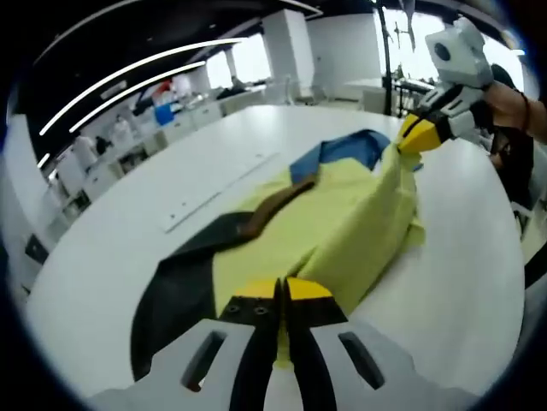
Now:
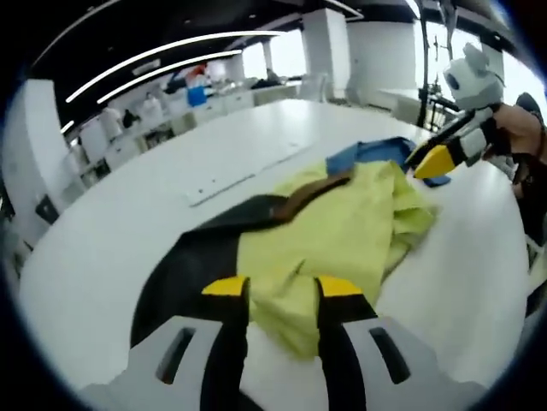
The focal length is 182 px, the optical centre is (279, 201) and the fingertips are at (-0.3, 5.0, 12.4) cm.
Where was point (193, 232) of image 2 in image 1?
[169, 259]
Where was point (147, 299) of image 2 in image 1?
[139, 329]
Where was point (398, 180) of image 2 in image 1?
[365, 176]
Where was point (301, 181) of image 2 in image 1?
[266, 192]
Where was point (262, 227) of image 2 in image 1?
[232, 245]
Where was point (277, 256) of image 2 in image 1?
[250, 273]
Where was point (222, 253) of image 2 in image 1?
[199, 275]
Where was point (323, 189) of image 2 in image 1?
[288, 198]
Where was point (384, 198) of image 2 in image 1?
[352, 197]
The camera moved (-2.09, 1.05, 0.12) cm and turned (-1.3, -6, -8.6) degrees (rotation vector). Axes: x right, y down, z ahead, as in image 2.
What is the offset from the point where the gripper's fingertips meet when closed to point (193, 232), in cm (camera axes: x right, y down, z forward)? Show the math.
Same point in image 1: (169, 259)
Lens distortion: too large to triangulate
Estimated depth ≈ 20.6 cm
Right of the camera ≈ -10.7 cm
Down from the camera ≈ 3.9 cm
Offset = (right, down, depth) − fingertips = (-10.7, 3.9, 20.6) − (-0.3, 5.0, 12.4) = (-10.4, -1.1, 8.2) cm
Between the fingers? no
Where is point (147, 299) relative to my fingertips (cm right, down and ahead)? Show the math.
Same point in image 1: (139, 329)
Lens distortion: too large to triangulate
Estimated depth ≈ 13.1 cm
Right of the camera ≈ -13.8 cm
Down from the camera ≈ 10.2 cm
Offset = (right, down, depth) − fingertips = (-13.8, 10.2, 13.1) − (-0.3, 5.0, 12.4) = (-13.5, 5.2, 0.7) cm
Between the fingers? no
